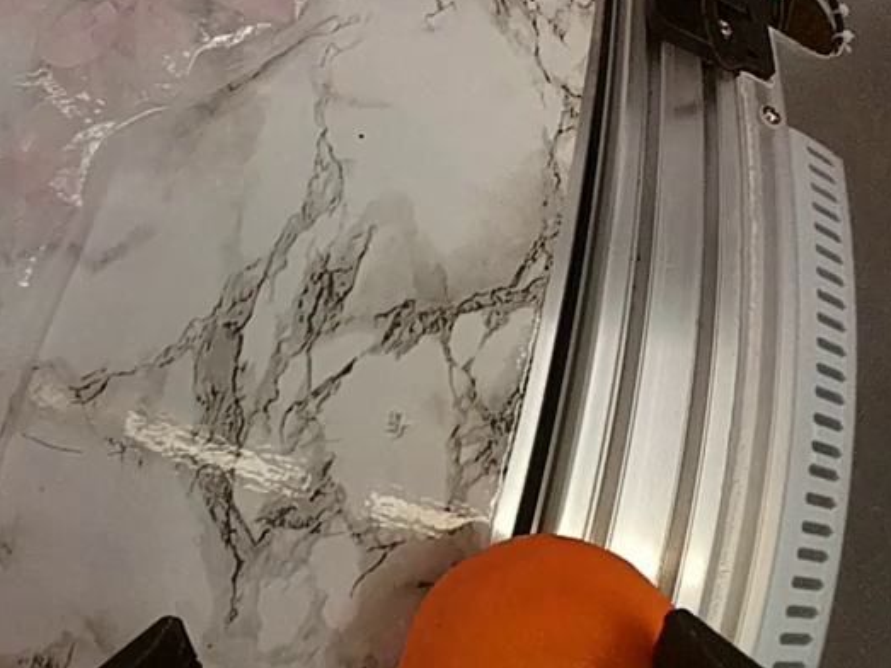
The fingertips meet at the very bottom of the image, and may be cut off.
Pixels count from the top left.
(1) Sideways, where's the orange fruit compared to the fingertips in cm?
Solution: 1.9 cm to the right
